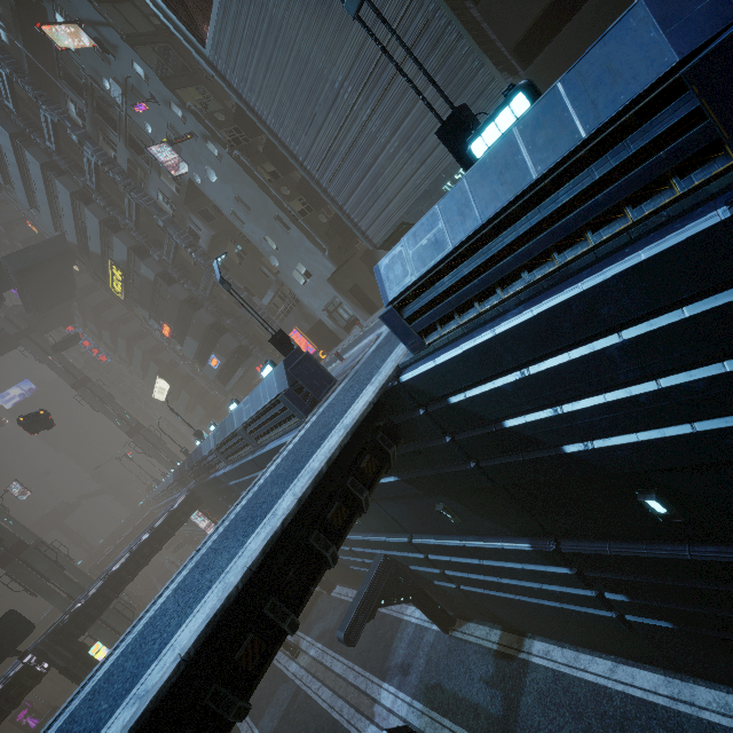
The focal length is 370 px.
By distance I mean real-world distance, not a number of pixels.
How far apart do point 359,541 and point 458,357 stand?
43.9 ft

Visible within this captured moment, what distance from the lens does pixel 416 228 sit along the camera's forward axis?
6.83 metres

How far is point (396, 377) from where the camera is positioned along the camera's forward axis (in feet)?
28.0

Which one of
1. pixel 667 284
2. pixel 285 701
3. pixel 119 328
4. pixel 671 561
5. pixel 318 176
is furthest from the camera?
pixel 119 328

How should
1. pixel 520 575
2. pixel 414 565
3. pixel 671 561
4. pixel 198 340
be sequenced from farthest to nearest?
pixel 198 340, pixel 414 565, pixel 520 575, pixel 671 561

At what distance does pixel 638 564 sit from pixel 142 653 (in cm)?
991

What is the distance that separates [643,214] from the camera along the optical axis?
4508mm

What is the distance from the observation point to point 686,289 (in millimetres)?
4391

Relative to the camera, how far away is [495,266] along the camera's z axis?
5.95 metres

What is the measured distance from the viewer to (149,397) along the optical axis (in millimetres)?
76438

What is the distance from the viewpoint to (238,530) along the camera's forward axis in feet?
25.4

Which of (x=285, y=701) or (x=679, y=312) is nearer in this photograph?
(x=679, y=312)

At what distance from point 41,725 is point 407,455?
59588mm

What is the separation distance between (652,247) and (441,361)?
12.1 feet

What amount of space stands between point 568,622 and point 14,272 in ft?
160

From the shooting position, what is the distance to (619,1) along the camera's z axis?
40.4 ft

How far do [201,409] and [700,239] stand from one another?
5885 centimetres

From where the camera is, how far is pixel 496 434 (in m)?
7.71

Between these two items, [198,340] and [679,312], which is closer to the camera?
[679,312]

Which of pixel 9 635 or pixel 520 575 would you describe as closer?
pixel 520 575

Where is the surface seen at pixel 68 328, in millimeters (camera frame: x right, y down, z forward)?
(-47546, -6114, 58406)

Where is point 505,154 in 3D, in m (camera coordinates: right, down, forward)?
(2.00, -3.05, 5.26)

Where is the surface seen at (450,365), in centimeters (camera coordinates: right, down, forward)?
(164, -1, 715)
